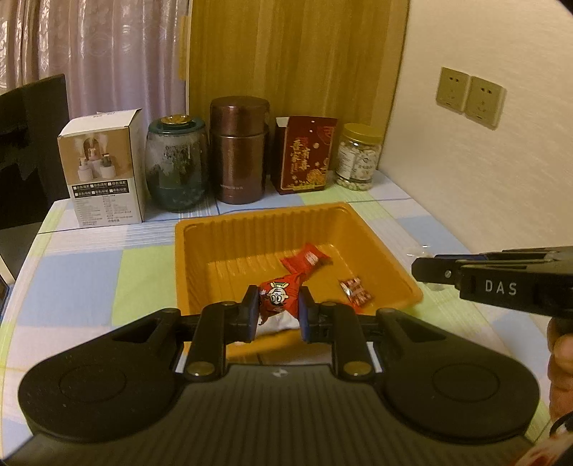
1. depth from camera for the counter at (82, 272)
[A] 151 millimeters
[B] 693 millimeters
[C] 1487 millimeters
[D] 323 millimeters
[D] 323 millimeters
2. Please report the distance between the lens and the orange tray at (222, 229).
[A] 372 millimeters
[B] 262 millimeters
[A] 372 millimeters
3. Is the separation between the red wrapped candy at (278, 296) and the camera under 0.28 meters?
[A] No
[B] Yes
[B] Yes
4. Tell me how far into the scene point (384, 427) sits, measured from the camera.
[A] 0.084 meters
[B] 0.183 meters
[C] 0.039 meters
[C] 0.039 meters
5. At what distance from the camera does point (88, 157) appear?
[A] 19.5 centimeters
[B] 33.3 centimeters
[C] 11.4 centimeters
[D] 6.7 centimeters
[B] 33.3 centimeters
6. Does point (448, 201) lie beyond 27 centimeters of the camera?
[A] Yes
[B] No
[A] Yes
